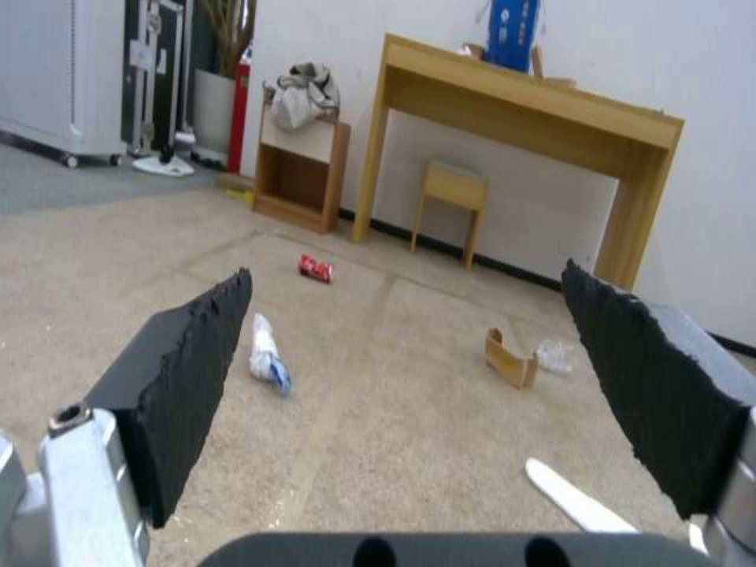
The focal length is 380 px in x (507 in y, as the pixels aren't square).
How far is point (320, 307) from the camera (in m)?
1.215
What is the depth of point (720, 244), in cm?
211.7
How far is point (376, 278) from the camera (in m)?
1.602
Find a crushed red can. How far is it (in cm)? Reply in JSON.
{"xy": [321, 270], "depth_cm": 140.0}
